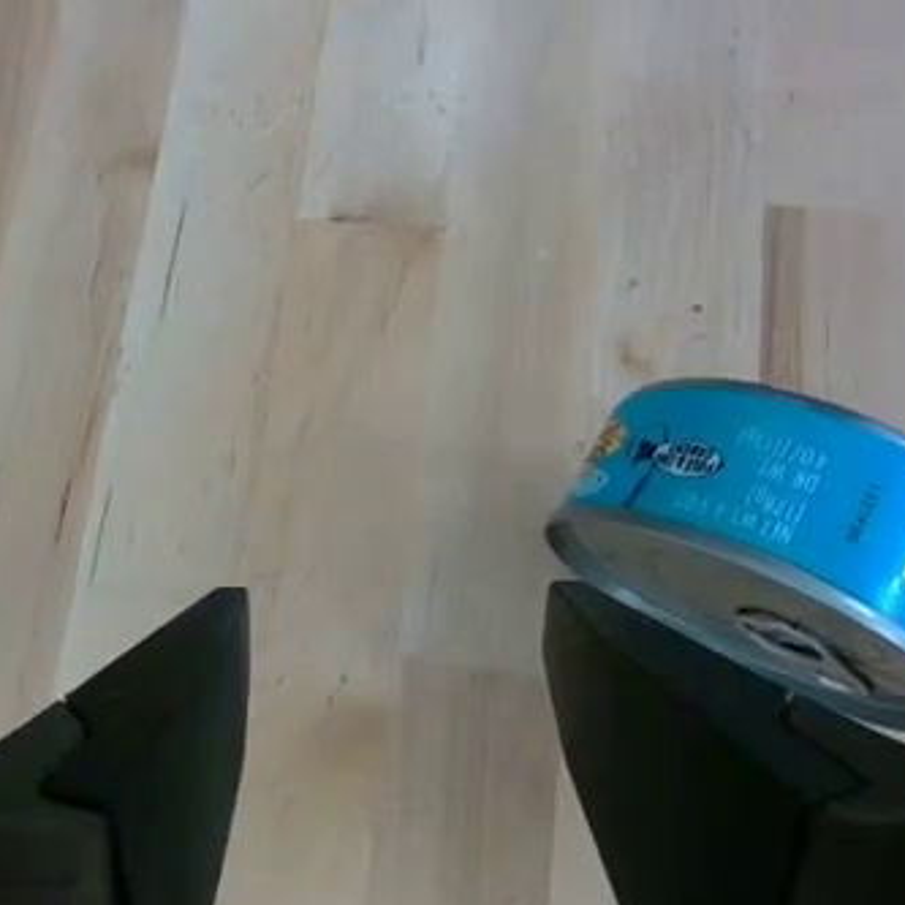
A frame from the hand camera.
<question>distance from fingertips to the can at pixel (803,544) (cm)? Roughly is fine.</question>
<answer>7 cm</answer>
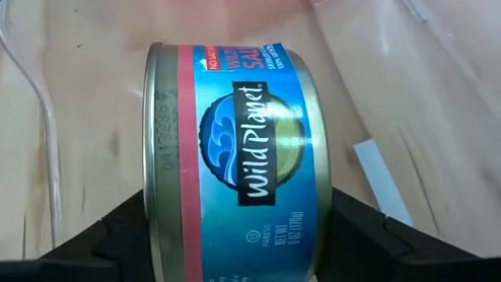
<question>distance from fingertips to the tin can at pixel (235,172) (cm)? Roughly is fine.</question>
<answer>3 cm</answer>
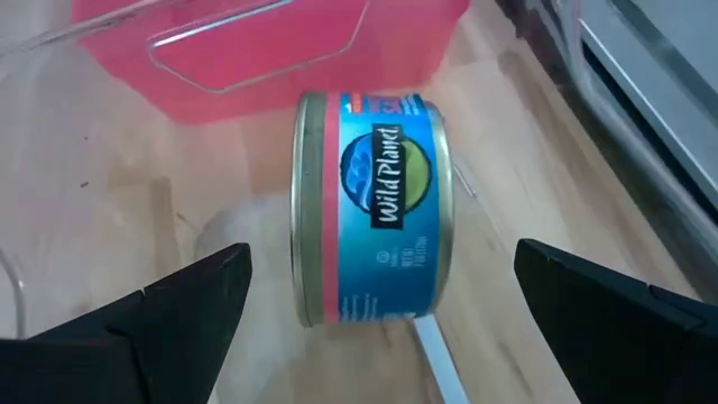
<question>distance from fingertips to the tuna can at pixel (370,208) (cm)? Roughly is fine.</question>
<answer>2 cm</answer>
